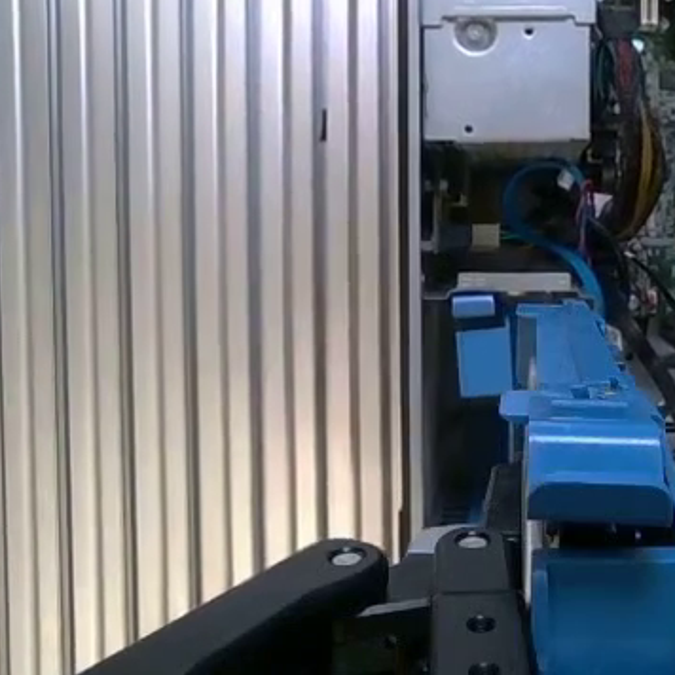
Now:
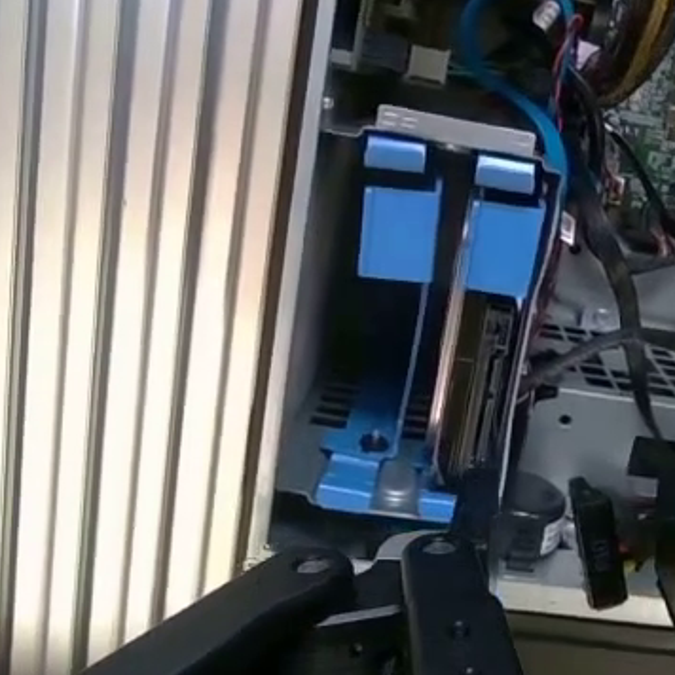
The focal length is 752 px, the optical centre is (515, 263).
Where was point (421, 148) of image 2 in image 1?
[490, 298]
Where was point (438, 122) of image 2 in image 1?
[500, 277]
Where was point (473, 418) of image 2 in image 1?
hidden
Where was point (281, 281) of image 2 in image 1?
[409, 408]
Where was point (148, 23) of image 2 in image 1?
[270, 241]
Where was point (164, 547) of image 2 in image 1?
hidden
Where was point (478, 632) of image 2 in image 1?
on the gripper
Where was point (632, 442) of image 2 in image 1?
out of view
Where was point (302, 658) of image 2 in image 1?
on the gripper
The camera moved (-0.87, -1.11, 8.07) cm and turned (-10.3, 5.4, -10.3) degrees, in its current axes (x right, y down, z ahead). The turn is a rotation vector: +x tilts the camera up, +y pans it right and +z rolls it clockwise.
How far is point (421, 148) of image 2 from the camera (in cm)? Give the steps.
Same point in image 1: (490, 298)
Lens distortion: small
Corrected for the turn = (490, 298) rotated by (10.3, -5.4, 10.3) degrees = (425, 151)
Shift in x = 425 - 421 = 4 px, too small to triangulate
Depth by eye ≈ 20.7 cm
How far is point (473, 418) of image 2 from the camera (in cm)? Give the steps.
Same point in image 1: hidden, so can't triangulate
Depth by eye ≈ 23.2 cm
